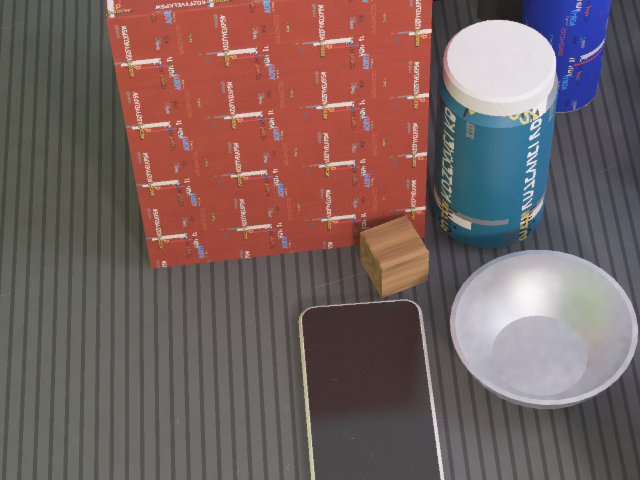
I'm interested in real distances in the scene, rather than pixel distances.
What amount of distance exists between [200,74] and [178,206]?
0.369 ft

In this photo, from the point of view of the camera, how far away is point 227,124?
37.50 inches

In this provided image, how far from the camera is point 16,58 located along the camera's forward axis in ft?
3.804

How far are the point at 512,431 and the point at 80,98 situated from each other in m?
0.371

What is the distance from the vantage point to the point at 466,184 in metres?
1.003

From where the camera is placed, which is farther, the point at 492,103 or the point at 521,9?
the point at 521,9

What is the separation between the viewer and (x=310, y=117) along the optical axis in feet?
3.138

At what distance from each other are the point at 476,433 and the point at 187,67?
0.263 metres

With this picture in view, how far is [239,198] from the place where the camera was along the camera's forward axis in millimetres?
1006

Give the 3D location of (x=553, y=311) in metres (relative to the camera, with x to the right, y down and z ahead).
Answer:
(0.138, 0.042, 1.016)

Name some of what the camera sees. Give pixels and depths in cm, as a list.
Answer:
- cube [394, 256]: 101.3 cm
- jar [494, 133]: 96.0 cm

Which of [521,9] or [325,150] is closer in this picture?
[325,150]

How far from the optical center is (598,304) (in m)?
1.003

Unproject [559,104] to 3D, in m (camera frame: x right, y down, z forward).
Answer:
(0.153, -0.087, 1.105)

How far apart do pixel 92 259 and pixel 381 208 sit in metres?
0.181

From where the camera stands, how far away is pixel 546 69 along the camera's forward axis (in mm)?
954

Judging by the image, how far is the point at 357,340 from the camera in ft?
3.299

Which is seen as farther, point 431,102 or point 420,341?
point 431,102
